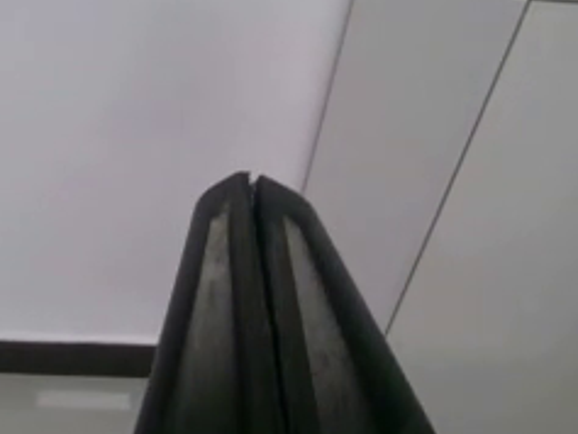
Q1. Depth-wise, pixel [81, 374] or pixel [491, 206]: which comes first? Return JSON.
A1. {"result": "pixel [491, 206]"}

Q2. Depth-wise, pixel [198, 96] or pixel [437, 52]: which comes first? Return JSON.
A2. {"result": "pixel [437, 52]"}

Q3. Depth-wise, pixel [496, 264] or pixel [84, 132]: which comes first? Return JSON.
A3. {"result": "pixel [496, 264]"}

Q4. What is the depth value of pixel [164, 179] in centimeters? Return JSON.
A4. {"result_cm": 85.1}

Q5. What is the distance between pixel [491, 206] and pixel [437, 52], measured point to point in centimeters? Return JSON.
A5. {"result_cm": 10.4}

